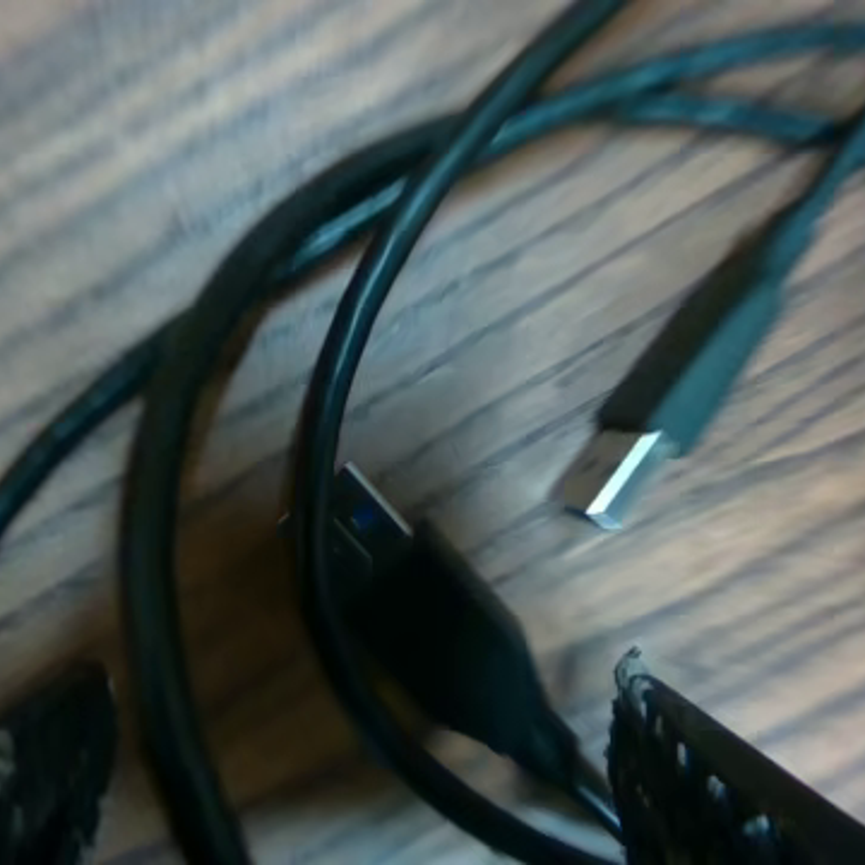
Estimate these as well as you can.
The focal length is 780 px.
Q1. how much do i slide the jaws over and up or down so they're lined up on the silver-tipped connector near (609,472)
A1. 32 mm right, then 22 mm up

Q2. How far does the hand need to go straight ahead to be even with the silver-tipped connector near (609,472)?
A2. 21 mm

